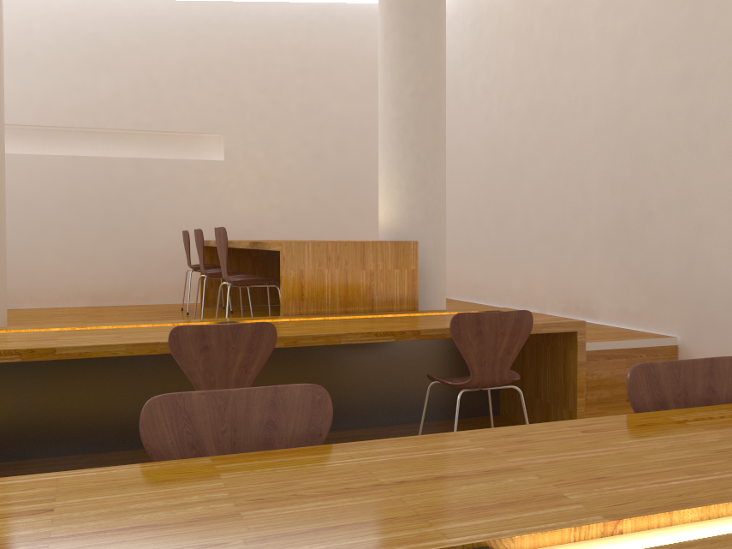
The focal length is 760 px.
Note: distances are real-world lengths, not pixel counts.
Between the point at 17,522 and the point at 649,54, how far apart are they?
191 inches

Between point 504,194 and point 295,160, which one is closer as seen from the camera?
point 504,194

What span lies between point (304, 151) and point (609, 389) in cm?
418

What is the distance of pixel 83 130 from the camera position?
714cm

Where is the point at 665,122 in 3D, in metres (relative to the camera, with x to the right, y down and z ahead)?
(1.91, -0.97, 4.80)

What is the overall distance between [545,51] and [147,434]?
5.37 meters

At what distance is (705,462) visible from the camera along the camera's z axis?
135cm

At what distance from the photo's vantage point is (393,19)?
4581 mm

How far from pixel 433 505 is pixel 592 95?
492 centimetres

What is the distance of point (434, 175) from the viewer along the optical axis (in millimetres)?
4629

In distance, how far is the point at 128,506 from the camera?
1141 mm

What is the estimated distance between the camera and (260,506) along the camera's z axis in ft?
3.73

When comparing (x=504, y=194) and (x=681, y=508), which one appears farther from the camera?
(x=504, y=194)

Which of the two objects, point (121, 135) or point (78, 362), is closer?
point (78, 362)

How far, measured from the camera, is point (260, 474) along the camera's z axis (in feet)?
4.25

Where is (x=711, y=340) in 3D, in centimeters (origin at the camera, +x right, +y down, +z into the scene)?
(205, 39, 450)

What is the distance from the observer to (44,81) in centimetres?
681

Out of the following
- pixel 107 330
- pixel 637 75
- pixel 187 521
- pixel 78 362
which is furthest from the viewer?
pixel 637 75

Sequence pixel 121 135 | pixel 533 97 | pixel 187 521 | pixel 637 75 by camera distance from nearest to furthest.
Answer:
pixel 187 521 → pixel 637 75 → pixel 533 97 → pixel 121 135

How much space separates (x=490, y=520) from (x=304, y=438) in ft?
1.96

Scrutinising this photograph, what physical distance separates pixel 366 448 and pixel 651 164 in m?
4.10

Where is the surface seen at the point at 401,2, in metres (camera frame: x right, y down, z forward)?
(0.21, -1.64, 4.55)

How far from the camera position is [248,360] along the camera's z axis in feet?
9.13
